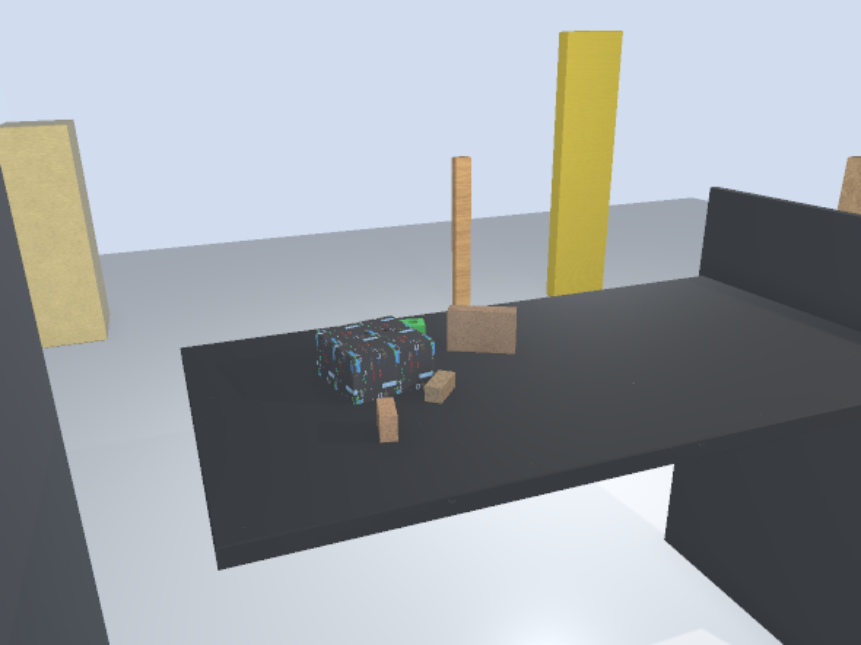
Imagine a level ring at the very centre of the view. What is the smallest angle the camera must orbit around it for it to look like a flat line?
19°

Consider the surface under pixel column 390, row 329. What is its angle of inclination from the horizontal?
0°

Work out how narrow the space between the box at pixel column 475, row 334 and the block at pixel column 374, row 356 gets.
9 cm

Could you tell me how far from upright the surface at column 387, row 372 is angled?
0°

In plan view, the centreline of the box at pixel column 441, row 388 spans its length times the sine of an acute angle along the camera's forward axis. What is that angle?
70°

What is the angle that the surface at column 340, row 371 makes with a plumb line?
0°

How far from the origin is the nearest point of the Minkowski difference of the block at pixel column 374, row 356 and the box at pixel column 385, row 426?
7 cm

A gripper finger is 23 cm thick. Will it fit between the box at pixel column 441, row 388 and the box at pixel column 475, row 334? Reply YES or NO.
NO

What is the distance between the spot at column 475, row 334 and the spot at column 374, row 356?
25 cm

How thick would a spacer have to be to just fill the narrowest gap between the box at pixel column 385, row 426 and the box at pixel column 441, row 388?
8 cm

